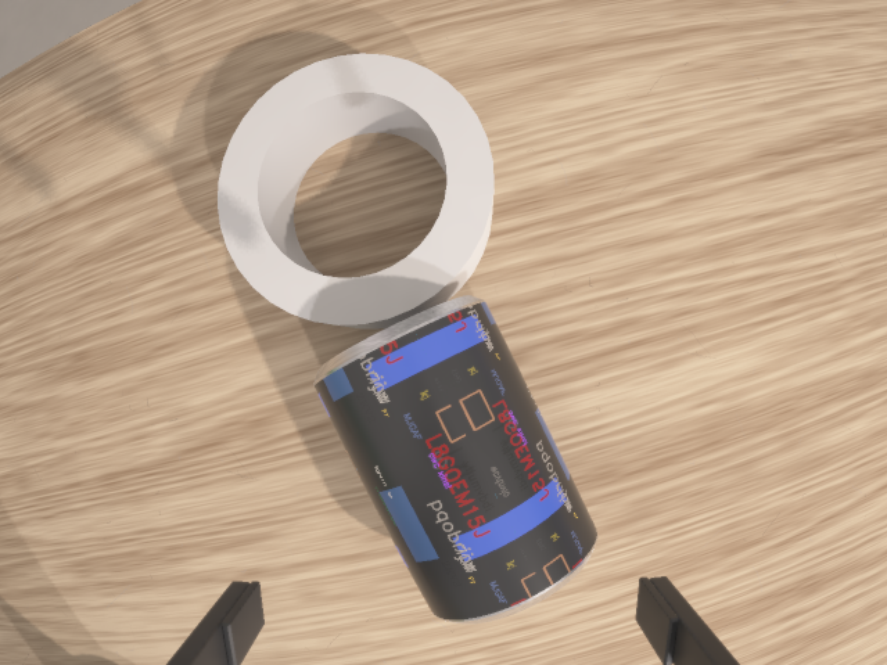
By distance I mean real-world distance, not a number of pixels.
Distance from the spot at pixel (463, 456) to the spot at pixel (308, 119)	15 cm
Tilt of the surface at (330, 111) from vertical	0°
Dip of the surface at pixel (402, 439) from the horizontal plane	14°
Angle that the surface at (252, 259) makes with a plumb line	90°
